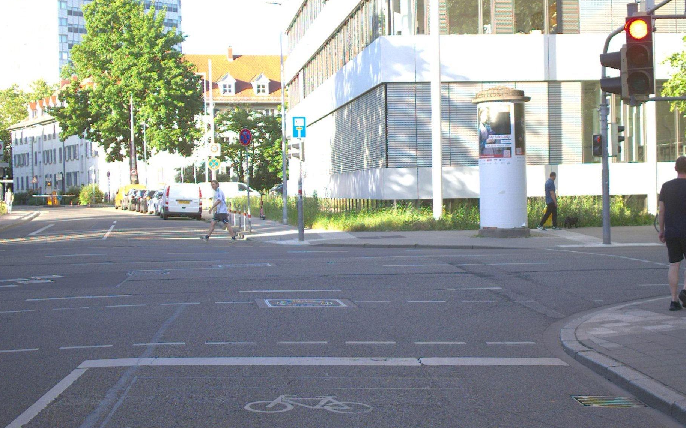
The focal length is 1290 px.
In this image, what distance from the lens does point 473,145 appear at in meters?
47.3

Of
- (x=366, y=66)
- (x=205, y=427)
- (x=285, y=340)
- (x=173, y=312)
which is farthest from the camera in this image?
(x=366, y=66)

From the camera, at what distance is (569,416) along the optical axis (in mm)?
8976

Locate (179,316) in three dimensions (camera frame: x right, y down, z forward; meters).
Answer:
(-1.94, 1.21, 15.28)

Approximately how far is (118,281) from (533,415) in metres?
13.3

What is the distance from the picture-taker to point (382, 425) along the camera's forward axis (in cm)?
860

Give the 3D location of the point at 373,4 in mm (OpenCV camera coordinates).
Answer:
(1250, -8595, 52972)

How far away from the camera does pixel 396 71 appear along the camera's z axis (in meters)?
46.9

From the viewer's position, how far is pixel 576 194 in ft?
156

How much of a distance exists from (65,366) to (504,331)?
4.91 meters

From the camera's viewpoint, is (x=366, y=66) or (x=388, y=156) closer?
(x=388, y=156)

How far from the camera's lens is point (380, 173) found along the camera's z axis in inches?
1997

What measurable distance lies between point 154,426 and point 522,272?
47.6ft

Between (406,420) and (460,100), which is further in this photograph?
(460,100)

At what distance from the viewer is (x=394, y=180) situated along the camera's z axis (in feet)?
154

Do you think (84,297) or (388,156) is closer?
(84,297)

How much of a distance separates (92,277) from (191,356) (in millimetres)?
11075

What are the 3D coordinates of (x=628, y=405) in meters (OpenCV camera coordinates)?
(2.11, 1.41, 9.49)

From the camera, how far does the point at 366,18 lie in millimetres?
57675

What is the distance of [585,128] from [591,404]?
39.3 m

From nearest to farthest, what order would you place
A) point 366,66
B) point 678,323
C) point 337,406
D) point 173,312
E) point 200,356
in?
point 337,406 < point 200,356 < point 678,323 < point 173,312 < point 366,66

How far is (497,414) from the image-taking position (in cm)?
908

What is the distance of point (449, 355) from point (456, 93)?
1414 inches
